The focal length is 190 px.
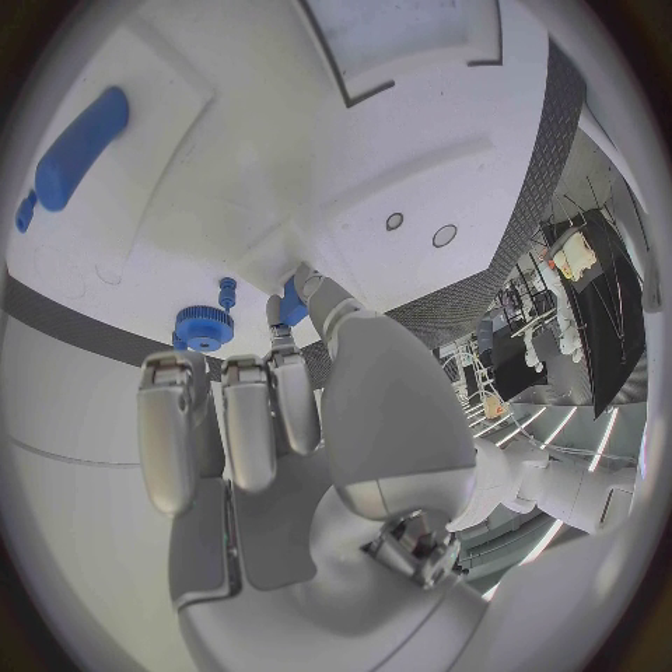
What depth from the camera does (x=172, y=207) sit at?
7.3 cm

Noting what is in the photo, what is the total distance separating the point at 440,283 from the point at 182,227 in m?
0.243

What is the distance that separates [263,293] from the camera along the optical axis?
0.524 feet

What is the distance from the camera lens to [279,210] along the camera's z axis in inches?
3.87

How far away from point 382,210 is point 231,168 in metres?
0.088

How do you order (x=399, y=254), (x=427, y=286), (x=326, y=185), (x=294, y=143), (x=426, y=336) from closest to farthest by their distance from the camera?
(x=294, y=143) < (x=326, y=185) < (x=399, y=254) < (x=427, y=286) < (x=426, y=336)

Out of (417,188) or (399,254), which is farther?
(399,254)

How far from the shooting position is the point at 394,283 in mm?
181

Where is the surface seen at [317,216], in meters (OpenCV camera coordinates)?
(-0.008, -0.059, 0.106)

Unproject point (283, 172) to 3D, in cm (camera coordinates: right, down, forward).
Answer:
(-2.4, -6.7, 8.1)

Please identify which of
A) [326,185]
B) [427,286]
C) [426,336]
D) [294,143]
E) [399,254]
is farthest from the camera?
[426,336]

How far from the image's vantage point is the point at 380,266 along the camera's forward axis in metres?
0.153

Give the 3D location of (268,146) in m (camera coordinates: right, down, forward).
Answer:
(-0.029, -0.071, 0.068)

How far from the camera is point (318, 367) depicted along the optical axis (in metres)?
0.408

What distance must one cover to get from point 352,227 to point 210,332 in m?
0.150

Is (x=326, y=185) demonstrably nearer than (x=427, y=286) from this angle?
Yes

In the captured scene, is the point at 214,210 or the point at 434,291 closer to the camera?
the point at 214,210

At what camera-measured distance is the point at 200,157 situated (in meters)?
0.060

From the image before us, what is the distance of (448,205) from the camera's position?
0.103m

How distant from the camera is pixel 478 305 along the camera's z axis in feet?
0.991

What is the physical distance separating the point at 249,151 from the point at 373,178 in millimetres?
65

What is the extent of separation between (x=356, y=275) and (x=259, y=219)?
8.8 centimetres

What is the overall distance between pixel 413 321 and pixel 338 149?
0.890 ft
